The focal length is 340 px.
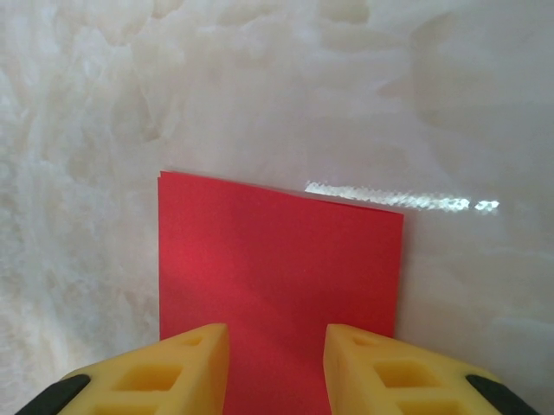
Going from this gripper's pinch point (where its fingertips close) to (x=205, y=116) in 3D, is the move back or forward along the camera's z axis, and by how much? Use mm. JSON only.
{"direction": "forward", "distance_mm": 20}

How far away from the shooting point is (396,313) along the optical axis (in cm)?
8.2

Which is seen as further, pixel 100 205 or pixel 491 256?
pixel 100 205

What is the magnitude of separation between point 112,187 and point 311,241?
0.106 m

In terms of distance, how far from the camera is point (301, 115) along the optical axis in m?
0.092

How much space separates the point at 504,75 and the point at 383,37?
1.06 inches

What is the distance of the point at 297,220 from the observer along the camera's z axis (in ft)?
0.311

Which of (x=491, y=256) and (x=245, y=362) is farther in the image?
(x=245, y=362)

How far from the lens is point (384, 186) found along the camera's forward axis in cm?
8.0

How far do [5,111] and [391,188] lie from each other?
26.4cm

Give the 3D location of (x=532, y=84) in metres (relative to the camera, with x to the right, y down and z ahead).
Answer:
(0.047, -0.023, 0.062)

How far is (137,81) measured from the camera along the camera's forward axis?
0.442ft

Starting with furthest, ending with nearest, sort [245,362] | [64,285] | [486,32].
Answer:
1. [64,285]
2. [245,362]
3. [486,32]

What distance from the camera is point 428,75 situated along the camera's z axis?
0.072 m

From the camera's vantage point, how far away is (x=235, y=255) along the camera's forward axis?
4.33 inches

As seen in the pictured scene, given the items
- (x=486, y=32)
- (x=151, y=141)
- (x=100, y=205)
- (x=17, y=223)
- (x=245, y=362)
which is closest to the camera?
(x=486, y=32)

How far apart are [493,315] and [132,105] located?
0.140 metres

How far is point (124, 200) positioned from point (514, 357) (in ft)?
0.476

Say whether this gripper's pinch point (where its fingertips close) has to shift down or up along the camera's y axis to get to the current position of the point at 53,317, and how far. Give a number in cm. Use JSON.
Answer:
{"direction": "down", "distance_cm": 3.2}

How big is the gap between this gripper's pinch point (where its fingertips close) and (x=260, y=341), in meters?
0.016

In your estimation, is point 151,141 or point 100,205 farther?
point 100,205

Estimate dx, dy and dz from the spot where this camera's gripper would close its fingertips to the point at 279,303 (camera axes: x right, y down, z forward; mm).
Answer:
(0, -8, 8)

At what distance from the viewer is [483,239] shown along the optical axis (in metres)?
0.069

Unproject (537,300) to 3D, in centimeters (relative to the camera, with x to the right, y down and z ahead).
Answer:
(5.0, 1.7, 6.5)

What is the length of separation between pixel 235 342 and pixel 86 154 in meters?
0.120

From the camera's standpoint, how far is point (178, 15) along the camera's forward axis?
116 millimetres

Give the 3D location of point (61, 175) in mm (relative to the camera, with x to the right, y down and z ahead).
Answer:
(-118, -19, 185)
